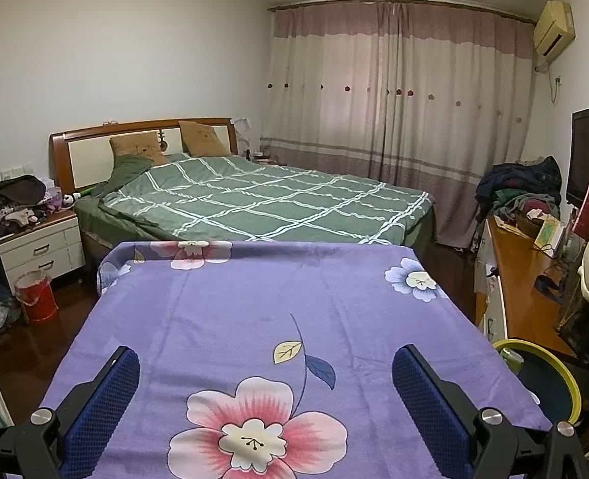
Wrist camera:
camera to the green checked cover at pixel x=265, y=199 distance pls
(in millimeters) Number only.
1774
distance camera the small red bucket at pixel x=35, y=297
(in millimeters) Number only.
1270
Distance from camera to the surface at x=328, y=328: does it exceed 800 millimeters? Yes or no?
No
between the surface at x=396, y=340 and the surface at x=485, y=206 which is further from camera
surface at x=485, y=206
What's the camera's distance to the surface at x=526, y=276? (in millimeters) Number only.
1087
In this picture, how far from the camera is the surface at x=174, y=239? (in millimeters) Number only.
1240
